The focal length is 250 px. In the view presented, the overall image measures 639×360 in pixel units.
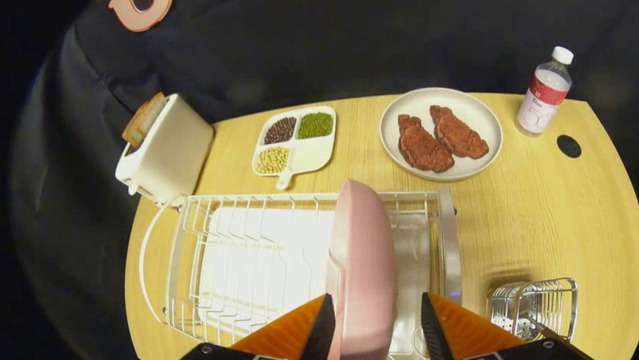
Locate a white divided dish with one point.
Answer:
[295,140]

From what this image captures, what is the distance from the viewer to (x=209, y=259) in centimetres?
37.3

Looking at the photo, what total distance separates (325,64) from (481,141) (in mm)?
358

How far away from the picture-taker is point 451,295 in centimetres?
14.7

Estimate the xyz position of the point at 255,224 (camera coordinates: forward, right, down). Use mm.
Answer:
(372, -100, 75)

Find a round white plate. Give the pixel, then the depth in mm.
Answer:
(441, 134), 341 mm

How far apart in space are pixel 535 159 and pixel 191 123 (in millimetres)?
640

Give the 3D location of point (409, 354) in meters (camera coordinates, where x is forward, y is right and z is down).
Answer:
(0.214, 0.091, 0.234)

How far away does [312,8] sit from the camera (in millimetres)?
354

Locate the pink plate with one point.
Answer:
[361,276]

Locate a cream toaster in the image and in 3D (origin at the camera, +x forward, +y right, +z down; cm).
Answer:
(166, 150), at (40.8, -29.1, -6.6)

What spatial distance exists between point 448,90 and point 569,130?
24.4cm

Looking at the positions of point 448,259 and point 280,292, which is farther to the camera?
point 280,292

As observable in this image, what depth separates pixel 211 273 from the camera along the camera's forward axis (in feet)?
1.179

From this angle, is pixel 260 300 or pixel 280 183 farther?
pixel 280 183

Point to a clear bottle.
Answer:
(546, 92)

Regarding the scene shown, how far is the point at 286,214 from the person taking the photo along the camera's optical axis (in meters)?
0.360

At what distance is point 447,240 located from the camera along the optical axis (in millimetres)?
173

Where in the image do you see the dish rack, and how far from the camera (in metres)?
(245, 268), 0.344 metres

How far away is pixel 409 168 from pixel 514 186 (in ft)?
0.515

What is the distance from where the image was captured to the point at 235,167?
1.547 feet

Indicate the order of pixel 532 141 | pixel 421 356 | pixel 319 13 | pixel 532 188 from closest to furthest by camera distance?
pixel 421 356
pixel 532 188
pixel 532 141
pixel 319 13

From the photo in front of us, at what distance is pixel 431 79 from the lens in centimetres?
45.1
